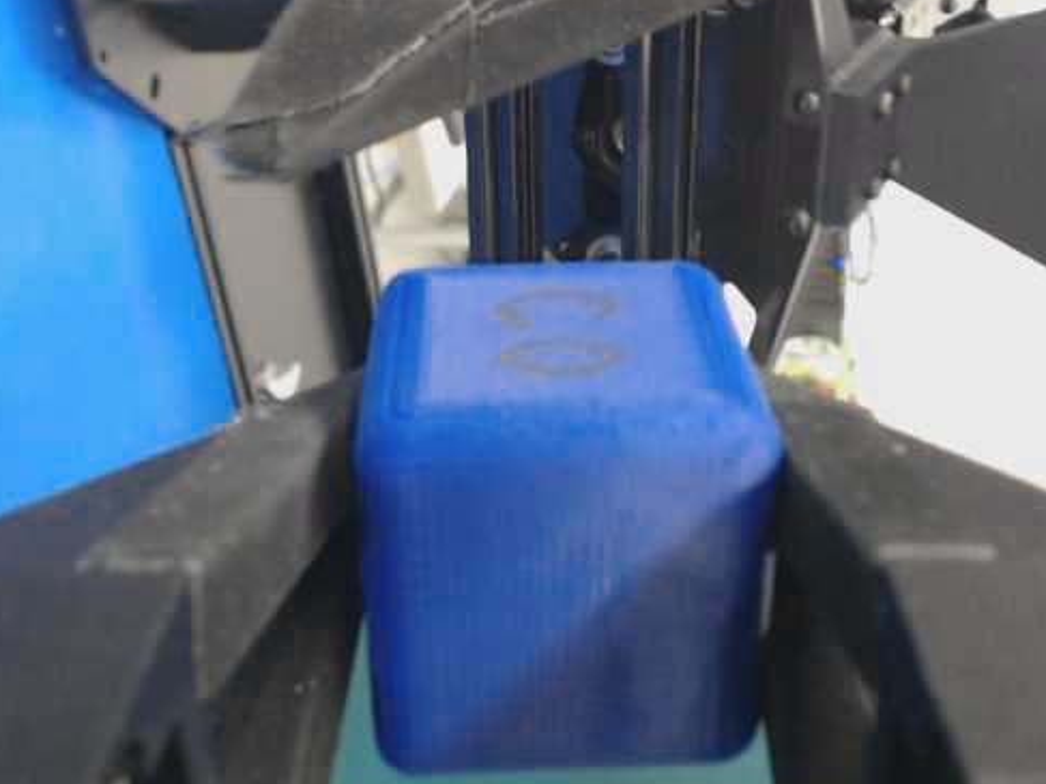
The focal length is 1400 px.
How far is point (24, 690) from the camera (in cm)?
7.8
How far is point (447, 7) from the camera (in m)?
0.166
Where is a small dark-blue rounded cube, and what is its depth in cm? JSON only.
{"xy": [568, 538], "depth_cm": 11.4}
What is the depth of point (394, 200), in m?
1.024
